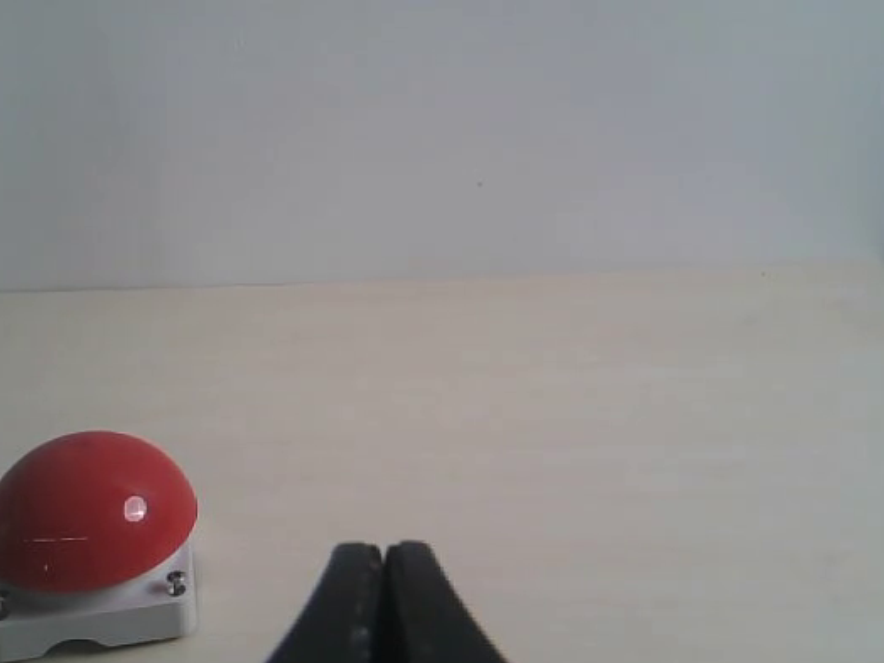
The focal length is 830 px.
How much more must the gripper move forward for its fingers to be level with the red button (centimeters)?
20.3 cm
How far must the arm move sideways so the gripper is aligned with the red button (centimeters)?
left: 11.4 cm
